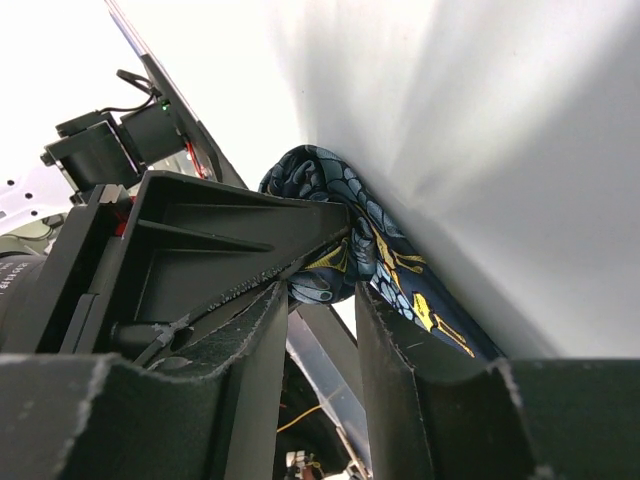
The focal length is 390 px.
<question>Estimate the camera's range to pixel x=231, y=198. Measure in inches. Round it.</question>
<answer>6</answer>
<question>If I drew a straight line from pixel x=128, y=352 to pixel x=231, y=198, how long would it be in inches? Round it.</question>
<answer>3</answer>
<question>How far into the scene is pixel x=212, y=337, counting from the camera in inches? Round it.</question>
<answer>4</answer>
<question>distance from camera to pixel x=44, y=19 in inches? Round it.</question>
<answer>23</answer>
<question>From the camera, how far is pixel x=128, y=352 in inches? Round it.</question>
<answer>5</answer>
